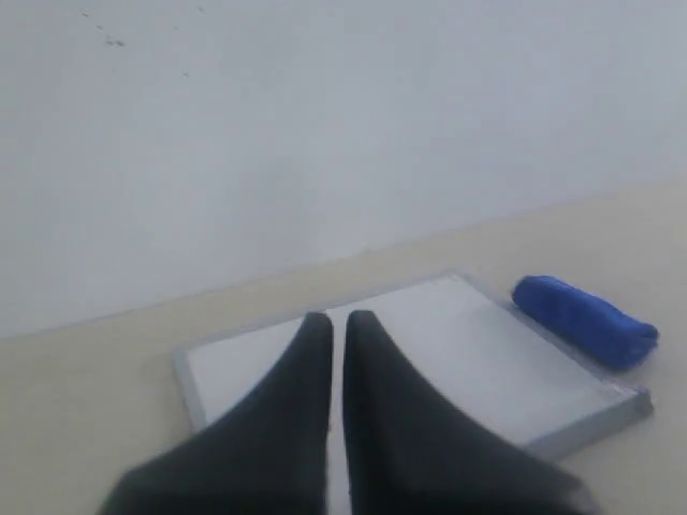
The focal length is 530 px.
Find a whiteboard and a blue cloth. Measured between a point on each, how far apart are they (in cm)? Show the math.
Whiteboard: pixel (472, 359), depth ≈ 57.5 cm
Blue cloth: pixel (585, 320), depth ≈ 58.6 cm
Gap in the image plane ≈ 13.3 cm
Depth gap = 58.6 - 57.5 = 1.1 cm
Straight-line distance = √(gap in the image plane² + depth gap²) = √(13.3² + 1.1²) = 13.3 cm
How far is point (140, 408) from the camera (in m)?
0.532
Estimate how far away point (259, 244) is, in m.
0.730
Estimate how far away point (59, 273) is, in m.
0.640
